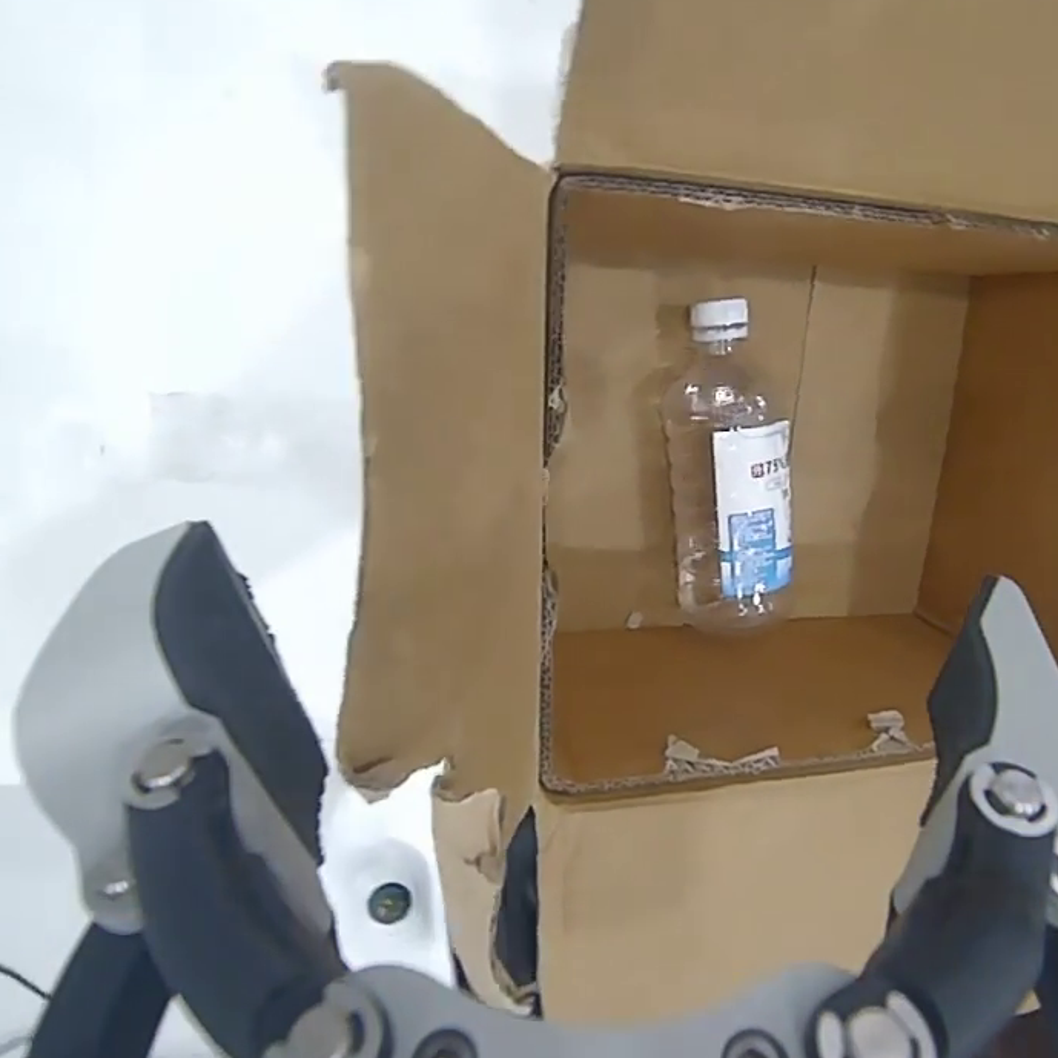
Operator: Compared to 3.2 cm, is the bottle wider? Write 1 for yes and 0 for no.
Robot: 1
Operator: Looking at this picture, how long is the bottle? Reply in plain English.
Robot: The physical length of the bottle comes to roughly 18.1 cm.
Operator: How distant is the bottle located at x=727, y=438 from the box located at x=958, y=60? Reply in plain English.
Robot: Taking depth into account, the box located at x=958, y=60 and the bottle located at x=727, y=438 are 19.1 cm apart.
